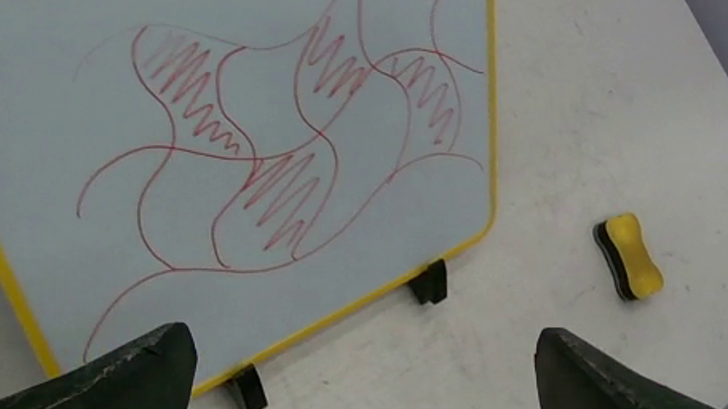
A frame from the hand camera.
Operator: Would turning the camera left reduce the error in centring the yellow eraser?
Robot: no
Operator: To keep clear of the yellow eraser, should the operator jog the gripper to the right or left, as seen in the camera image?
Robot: left
